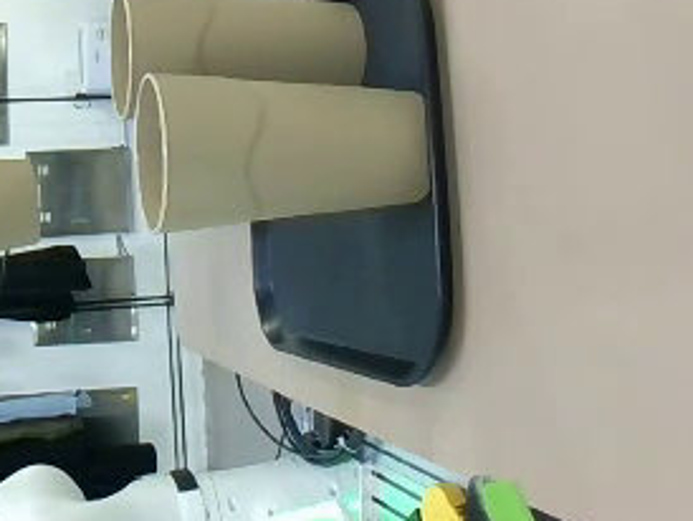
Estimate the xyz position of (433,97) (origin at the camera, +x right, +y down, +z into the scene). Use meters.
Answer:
(0.050, -0.090, 0.501)

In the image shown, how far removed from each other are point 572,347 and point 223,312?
59.9 centimetres

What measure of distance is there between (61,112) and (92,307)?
0.955 metres

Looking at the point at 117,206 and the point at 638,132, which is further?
the point at 117,206

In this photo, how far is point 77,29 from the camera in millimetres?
4232

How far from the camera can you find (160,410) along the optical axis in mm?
4272

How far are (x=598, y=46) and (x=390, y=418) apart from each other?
0.300 m

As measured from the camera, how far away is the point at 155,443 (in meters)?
4.235

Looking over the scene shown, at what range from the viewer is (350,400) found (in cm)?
65.3

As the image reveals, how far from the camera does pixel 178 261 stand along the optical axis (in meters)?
1.158

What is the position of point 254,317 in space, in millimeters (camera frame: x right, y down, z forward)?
(-87, 54, 861)

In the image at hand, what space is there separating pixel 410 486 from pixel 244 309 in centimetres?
24.5

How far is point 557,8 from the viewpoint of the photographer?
0.403m

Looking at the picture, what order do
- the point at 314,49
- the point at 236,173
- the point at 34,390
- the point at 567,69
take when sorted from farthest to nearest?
the point at 34,390
the point at 314,49
the point at 236,173
the point at 567,69

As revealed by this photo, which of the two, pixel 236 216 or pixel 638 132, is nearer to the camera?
pixel 638 132

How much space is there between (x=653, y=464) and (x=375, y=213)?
28.2 cm

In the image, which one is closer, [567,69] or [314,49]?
[567,69]

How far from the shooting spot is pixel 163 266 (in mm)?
4282

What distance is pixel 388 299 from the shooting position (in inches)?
22.92

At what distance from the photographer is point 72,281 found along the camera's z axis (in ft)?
12.932

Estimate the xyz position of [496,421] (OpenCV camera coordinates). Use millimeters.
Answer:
(81, 84, 473)

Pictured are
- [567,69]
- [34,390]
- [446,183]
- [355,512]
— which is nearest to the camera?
[567,69]

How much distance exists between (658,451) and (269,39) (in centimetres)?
33.8
